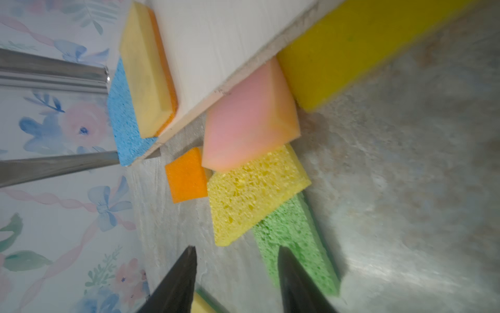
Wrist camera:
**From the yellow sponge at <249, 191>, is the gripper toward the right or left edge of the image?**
left

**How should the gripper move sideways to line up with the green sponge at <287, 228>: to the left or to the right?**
right

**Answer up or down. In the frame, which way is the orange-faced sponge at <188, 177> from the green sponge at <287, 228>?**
up

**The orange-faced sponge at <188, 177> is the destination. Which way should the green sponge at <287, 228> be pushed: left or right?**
left

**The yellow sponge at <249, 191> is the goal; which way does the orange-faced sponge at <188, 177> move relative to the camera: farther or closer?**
closer

